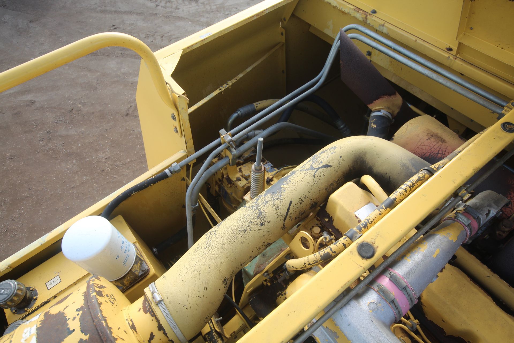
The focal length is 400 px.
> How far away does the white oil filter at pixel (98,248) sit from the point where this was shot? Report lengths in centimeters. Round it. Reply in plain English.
Seen from the camera, the white oil filter at pixel (98,248) lies at a depth of 86 centimeters.
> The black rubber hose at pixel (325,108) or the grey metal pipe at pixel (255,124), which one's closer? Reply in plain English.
In the comparison between the grey metal pipe at pixel (255,124) and the black rubber hose at pixel (325,108), the closer to the camera is the grey metal pipe.
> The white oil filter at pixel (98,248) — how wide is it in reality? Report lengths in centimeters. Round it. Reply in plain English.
The physical width of the white oil filter at pixel (98,248) comes out to 11 centimeters.
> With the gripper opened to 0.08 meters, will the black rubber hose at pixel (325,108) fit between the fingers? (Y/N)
Y
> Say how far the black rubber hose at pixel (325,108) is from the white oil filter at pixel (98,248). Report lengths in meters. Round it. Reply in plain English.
The straight-line distance between the black rubber hose at pixel (325,108) and the white oil filter at pixel (98,248) is 1.03 meters.
